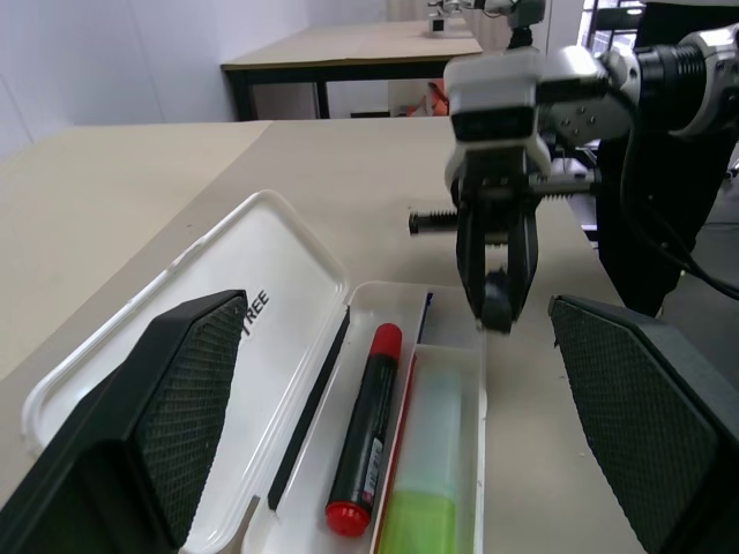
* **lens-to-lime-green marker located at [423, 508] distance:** 17.9 cm
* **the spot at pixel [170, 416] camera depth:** 6.4 cm
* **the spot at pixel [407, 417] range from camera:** 22.2 cm
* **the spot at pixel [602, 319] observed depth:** 8.2 cm
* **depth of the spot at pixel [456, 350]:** 25.4 cm
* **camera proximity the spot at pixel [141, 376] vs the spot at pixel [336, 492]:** The spot at pixel [141, 376]
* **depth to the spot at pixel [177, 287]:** 20.7 cm
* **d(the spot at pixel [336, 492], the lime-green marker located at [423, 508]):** 3.6 cm
